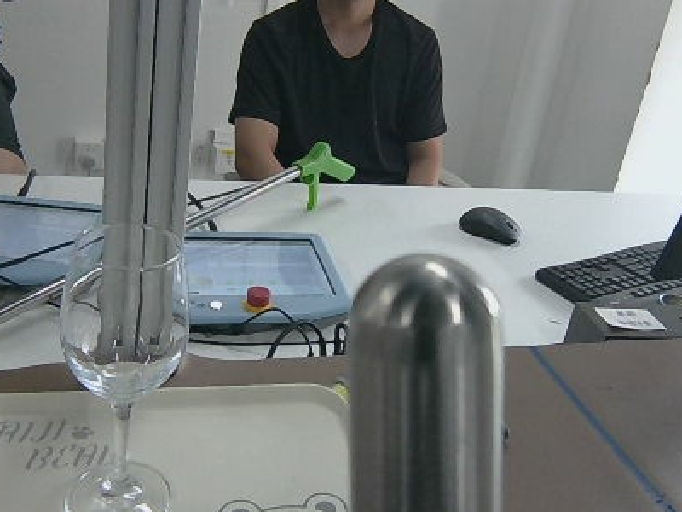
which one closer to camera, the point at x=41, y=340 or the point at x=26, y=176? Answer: The point at x=41, y=340 is closer.
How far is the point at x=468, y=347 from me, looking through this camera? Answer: Somewhere near 9.6 cm.
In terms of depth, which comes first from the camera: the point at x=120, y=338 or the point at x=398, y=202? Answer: The point at x=120, y=338 is the nearer one.
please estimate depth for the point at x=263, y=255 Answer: It's about 111.2 cm away.
